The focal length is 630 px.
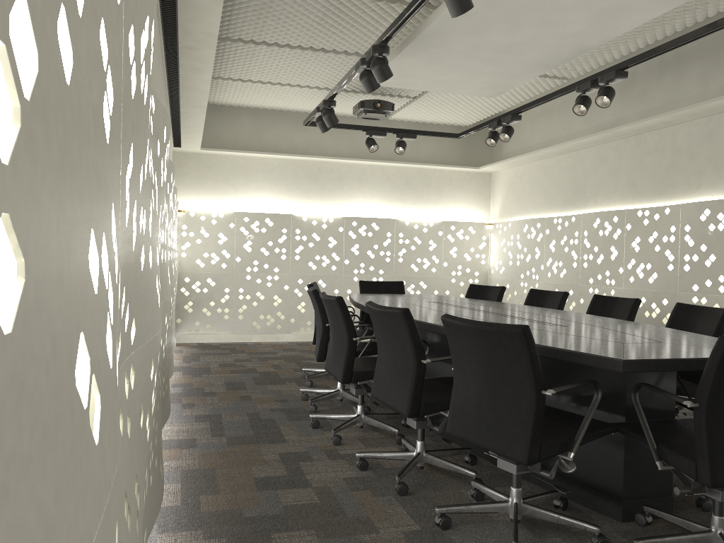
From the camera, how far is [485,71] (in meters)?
3.96

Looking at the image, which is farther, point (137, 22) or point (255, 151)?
point (255, 151)

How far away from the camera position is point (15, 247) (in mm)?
282

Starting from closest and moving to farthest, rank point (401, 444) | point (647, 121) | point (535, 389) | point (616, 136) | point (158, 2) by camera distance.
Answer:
point (535, 389) < point (158, 2) < point (401, 444) < point (647, 121) < point (616, 136)

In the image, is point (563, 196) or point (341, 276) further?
point (341, 276)

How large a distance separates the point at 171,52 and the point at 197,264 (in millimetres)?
3449

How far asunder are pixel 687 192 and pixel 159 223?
403 cm

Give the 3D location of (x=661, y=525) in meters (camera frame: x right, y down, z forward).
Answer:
(1.09, 0.93, 2.29)

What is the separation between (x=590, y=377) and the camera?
8.00ft

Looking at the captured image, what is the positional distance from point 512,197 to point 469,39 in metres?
3.87

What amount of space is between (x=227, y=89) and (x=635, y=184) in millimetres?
3702

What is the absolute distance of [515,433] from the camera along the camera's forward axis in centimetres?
202

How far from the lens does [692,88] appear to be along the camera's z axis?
460 centimetres

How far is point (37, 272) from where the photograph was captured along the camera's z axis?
1.01 feet

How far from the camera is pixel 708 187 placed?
4.44 m

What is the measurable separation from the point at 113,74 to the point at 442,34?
9.63 feet

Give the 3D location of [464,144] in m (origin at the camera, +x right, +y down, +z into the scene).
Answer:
(1.22, -1.52, 7.49)

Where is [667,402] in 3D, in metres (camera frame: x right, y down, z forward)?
(1.15, 0.49, 2.35)

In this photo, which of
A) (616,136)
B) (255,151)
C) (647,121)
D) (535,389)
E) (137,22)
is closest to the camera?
(137,22)

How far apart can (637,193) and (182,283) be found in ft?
14.5

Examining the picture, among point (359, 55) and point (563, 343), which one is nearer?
point (563, 343)

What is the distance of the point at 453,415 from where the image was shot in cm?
229

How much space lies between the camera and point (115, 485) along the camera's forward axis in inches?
22.0
